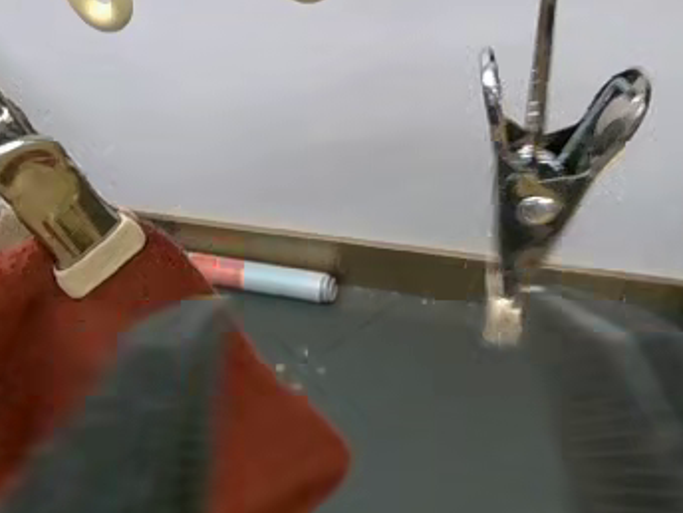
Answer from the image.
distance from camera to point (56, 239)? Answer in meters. 0.214 m
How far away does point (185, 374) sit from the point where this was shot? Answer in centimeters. 7.9 cm
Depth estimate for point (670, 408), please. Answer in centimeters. 7.2 cm
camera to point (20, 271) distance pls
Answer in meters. 0.215 m
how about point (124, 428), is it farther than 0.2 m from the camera nope
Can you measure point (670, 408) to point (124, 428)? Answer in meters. 0.050 m
